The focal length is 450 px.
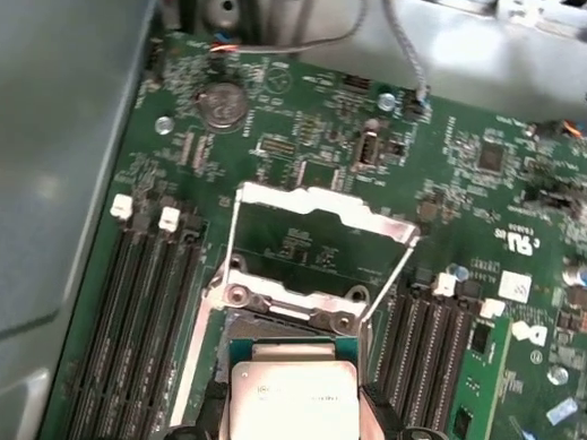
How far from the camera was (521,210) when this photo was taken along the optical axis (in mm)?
205

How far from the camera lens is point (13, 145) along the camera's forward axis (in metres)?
0.12

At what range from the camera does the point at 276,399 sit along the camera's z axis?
144mm

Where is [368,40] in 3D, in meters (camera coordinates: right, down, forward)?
(0.037, -0.089, 0.221)

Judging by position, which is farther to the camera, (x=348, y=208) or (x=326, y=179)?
(x=326, y=179)

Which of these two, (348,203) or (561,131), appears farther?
(561,131)

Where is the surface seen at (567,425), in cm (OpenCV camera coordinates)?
(11.8, 8.9, 20.1)

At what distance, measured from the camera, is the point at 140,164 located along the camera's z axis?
0.20 meters

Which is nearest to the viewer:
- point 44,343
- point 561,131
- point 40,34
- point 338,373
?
point 40,34

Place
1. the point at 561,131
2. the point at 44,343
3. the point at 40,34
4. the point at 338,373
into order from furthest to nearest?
the point at 561,131 > the point at 44,343 > the point at 338,373 > the point at 40,34

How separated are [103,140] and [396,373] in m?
0.16

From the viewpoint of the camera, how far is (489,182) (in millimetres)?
205

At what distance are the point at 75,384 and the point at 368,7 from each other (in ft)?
0.73

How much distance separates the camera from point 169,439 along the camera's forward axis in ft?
0.34

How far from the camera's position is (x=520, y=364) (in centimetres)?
20.1

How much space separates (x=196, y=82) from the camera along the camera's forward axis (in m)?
0.20

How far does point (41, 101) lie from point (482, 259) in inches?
7.25

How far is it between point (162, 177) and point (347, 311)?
100 millimetres

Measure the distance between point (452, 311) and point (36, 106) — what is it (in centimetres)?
17.5

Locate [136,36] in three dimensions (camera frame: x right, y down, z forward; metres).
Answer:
(-0.069, -0.080, 0.189)

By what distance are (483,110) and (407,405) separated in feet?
0.44

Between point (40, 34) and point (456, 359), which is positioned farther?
point (456, 359)

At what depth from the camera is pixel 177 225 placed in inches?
7.19
